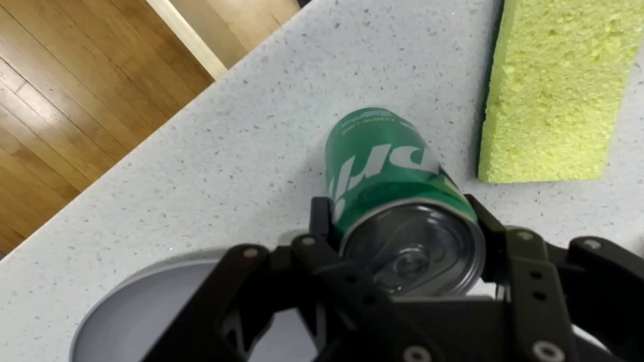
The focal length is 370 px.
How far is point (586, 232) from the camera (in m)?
0.259
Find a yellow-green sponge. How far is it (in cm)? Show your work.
Location: (558, 95)
Edges: (489, 80), (621, 99)
Size in the image = √((621 - 489)² + (99 - 80)²) = 133 px
Real size ≈ 7.0 cm
Distance = focal length · real size / size in the image = 370 · 7.0 / 133 = 19.5 cm
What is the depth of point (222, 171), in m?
0.224
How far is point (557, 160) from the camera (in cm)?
21.5
